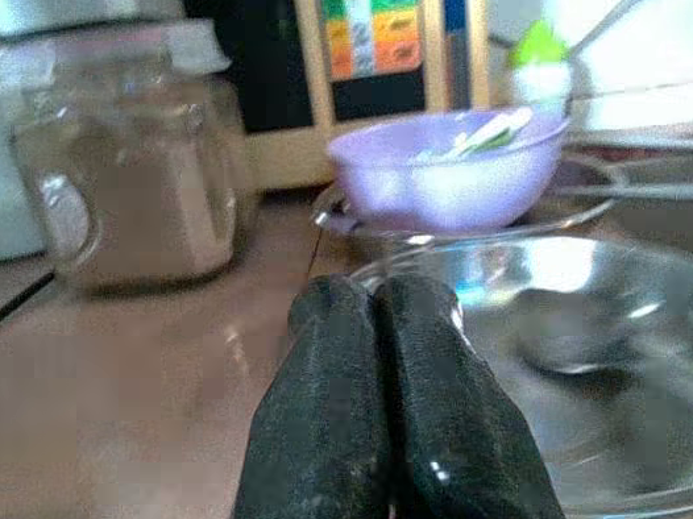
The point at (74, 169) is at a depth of 28.8 cm.
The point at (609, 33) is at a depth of 53.3 cm.
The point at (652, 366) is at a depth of 19.1 cm.
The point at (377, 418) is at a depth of 6.2 cm.
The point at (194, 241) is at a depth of 31.0 cm.
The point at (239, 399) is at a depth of 21.9 cm.
